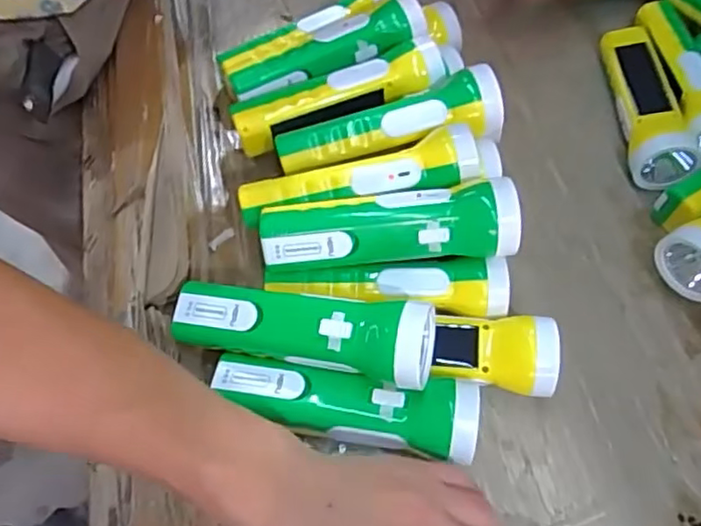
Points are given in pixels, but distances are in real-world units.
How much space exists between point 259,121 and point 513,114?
24.8 centimetres

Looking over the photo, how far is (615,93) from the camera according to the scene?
0.56 metres

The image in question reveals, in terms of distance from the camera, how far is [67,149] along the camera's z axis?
0.59 m

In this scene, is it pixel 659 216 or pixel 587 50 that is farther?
pixel 587 50

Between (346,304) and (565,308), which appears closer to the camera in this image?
(346,304)

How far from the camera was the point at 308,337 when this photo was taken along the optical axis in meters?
0.38

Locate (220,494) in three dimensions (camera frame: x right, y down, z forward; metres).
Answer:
(-0.062, 0.110, 0.299)

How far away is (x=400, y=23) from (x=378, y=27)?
2.0 centimetres

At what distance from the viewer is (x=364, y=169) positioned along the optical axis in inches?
16.81

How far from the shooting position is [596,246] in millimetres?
490

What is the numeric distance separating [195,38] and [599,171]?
0.40m

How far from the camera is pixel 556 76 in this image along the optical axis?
0.59m

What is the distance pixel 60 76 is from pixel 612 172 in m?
0.49

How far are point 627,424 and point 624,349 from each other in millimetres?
55

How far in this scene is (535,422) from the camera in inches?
16.58

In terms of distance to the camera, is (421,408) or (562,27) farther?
(562,27)

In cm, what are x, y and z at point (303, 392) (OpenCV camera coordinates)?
(-2.9, 8.1, 39.1)

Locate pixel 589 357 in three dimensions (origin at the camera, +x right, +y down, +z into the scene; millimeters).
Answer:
(169, 67, 443)

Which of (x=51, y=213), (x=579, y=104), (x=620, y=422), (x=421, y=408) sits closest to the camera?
(x=421, y=408)

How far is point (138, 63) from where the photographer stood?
21.27 inches

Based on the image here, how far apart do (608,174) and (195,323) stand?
35.8 cm

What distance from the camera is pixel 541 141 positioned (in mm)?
556

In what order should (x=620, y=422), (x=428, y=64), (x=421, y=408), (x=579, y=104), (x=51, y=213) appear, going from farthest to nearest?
(x=51, y=213) > (x=579, y=104) > (x=428, y=64) > (x=620, y=422) > (x=421, y=408)
